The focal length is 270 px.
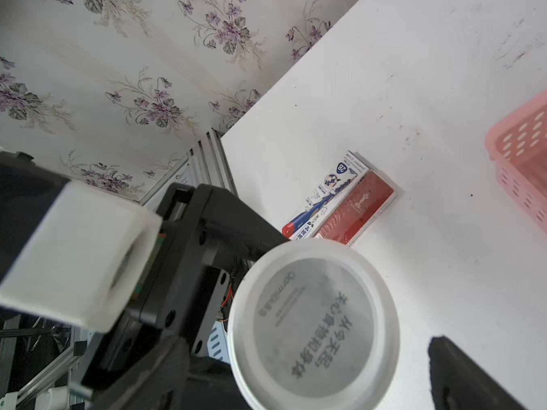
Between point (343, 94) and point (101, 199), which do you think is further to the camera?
point (343, 94)

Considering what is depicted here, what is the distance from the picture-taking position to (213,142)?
2.081 ft

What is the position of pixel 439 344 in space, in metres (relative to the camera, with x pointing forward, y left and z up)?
(0.084, -0.054, -0.042)

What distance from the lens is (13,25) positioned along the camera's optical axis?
0.428 meters

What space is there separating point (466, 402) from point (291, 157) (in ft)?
1.408

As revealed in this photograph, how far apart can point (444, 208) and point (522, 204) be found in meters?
0.073

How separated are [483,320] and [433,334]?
5.1 centimetres

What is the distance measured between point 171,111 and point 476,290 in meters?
0.603

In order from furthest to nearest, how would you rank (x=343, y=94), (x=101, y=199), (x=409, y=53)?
(x=343, y=94), (x=409, y=53), (x=101, y=199)

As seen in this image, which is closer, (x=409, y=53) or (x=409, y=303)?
(x=409, y=303)

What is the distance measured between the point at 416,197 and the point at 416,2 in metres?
0.311

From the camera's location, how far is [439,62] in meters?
0.360

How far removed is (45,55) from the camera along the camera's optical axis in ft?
1.529

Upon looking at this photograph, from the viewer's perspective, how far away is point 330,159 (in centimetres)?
42.7

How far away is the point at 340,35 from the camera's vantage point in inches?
19.42

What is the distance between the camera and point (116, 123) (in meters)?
0.582

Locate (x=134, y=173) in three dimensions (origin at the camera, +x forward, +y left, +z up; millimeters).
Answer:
(681, 324, 71)

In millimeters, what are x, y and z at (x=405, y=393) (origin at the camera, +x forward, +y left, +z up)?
(286, -143, -188)

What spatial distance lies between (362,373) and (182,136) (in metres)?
0.636

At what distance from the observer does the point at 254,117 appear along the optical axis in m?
0.574

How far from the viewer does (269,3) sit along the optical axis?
0.505 m

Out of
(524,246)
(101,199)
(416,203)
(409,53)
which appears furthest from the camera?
(409,53)

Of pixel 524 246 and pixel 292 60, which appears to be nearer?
pixel 524 246
